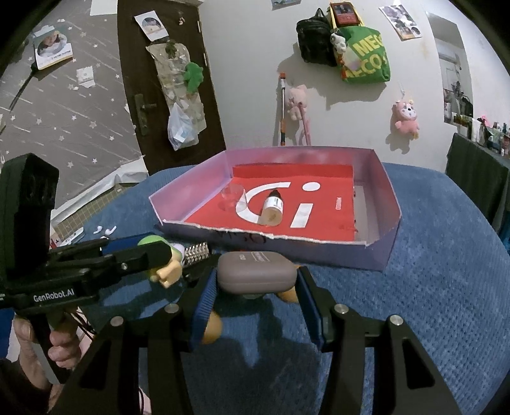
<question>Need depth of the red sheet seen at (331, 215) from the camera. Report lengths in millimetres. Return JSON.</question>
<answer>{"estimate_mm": 258}</answer>
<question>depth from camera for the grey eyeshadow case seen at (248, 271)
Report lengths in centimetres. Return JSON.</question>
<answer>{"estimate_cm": 10.6}</answer>
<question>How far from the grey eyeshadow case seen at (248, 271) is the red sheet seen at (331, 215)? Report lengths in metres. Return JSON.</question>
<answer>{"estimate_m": 0.191}</answer>
